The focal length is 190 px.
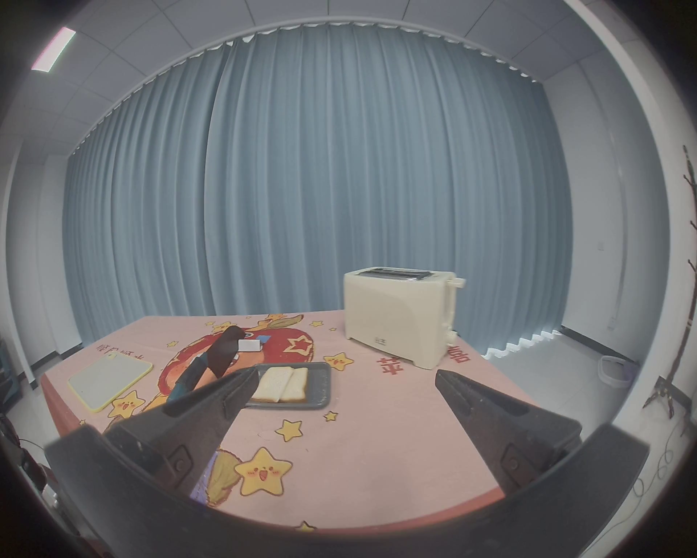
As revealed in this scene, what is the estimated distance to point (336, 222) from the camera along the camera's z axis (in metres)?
1.045

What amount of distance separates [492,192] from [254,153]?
1.602m

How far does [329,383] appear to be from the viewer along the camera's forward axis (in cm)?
28.0

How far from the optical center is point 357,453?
0.548ft

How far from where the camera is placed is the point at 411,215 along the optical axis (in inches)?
42.25

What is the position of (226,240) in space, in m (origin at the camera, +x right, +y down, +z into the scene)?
(-0.767, -0.246, 1.049)

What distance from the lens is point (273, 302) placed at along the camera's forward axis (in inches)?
44.30

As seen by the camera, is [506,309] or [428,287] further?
[506,309]

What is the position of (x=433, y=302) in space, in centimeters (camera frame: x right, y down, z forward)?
(13.6, 3.8, 28.8)

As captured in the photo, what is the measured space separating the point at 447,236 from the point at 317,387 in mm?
1155

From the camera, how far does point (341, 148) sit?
972 millimetres

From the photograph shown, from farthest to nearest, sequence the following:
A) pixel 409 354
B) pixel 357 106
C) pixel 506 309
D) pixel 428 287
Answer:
pixel 506 309 > pixel 357 106 > pixel 409 354 > pixel 428 287

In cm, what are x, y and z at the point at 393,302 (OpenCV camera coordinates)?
(7.9, 4.1, 32.7)

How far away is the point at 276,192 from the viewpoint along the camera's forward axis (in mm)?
1008

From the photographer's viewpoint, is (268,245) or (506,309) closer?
(268,245)

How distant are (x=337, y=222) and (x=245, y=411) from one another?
3.205ft

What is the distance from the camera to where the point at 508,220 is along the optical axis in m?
1.087

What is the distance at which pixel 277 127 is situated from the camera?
3.048 feet

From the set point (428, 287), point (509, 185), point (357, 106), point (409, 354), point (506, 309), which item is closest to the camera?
point (428, 287)

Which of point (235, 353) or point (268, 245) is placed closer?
point (235, 353)

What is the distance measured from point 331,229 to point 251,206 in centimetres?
53.0

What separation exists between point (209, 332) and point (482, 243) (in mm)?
1537

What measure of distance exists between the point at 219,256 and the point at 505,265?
198.2 centimetres
